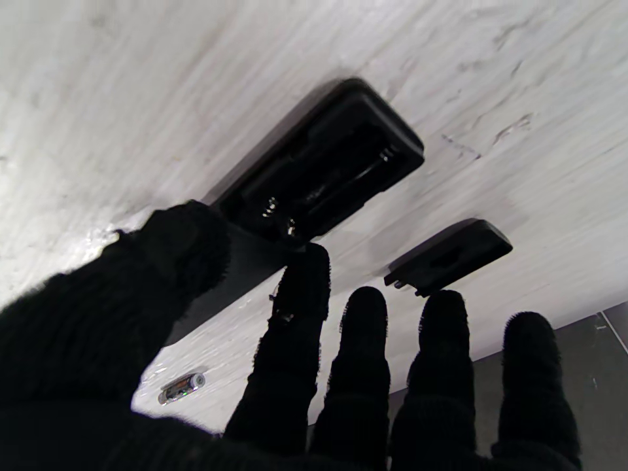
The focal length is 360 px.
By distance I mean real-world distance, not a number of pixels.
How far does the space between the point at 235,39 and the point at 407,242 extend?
0.113 m

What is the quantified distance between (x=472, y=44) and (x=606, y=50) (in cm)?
4.4

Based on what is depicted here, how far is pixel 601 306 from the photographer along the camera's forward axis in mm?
335

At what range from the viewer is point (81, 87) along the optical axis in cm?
8.2

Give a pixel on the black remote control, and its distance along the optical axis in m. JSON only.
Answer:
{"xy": [318, 176], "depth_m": 0.106}

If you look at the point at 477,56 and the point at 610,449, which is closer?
the point at 477,56

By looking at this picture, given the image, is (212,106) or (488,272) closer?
(212,106)

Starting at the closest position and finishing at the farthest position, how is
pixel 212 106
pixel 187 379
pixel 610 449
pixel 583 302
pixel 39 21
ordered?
pixel 39 21
pixel 212 106
pixel 187 379
pixel 583 302
pixel 610 449

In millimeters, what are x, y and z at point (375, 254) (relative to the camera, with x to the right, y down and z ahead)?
(29, 9, 166)

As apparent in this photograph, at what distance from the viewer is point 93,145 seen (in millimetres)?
94

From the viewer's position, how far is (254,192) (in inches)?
4.23

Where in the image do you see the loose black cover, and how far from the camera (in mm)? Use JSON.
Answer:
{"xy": [447, 255], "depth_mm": 174}

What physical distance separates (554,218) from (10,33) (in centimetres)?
20.6

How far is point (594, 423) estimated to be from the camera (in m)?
0.378

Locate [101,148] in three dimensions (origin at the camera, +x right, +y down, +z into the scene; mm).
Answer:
(-55, -22, 95)

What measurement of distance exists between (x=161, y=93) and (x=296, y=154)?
0.035 metres

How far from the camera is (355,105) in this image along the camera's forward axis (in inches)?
3.59

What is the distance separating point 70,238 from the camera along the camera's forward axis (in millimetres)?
121

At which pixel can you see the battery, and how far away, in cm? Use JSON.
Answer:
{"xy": [181, 386], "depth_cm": 25.9}

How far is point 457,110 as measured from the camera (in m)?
0.105
